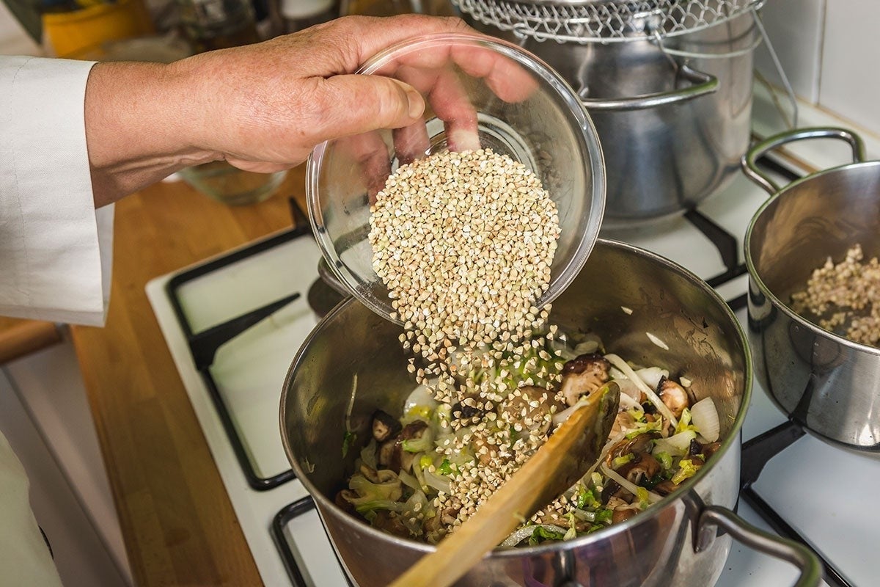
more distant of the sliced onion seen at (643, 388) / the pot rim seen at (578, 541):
sliced onion
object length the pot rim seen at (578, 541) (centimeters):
20.0
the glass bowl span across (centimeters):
15.1
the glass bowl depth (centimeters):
65.6
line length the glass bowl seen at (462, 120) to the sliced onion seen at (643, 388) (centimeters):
18.0
